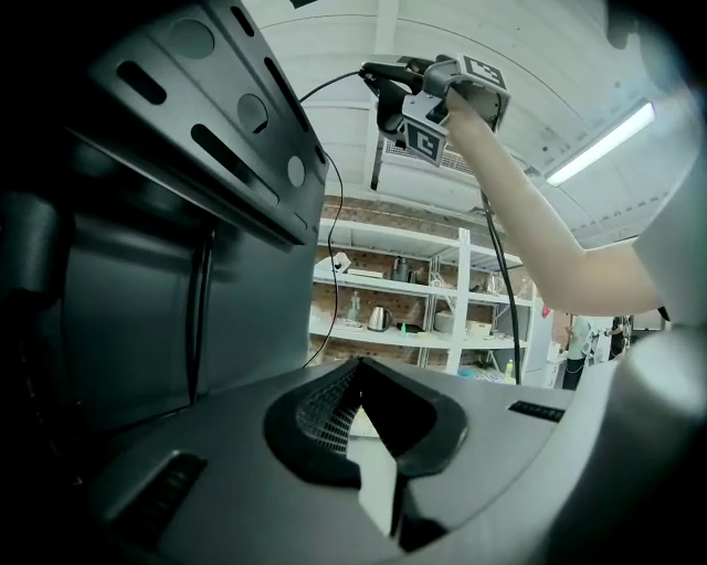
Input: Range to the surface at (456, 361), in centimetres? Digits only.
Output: 121.1
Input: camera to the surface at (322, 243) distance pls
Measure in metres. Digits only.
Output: 1.959
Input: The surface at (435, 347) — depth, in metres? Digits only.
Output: 1.237
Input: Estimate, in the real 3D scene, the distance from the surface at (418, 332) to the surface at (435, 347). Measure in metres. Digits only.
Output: 0.258
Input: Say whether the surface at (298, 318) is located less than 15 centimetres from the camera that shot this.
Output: no
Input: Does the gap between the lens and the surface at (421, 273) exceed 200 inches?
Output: no
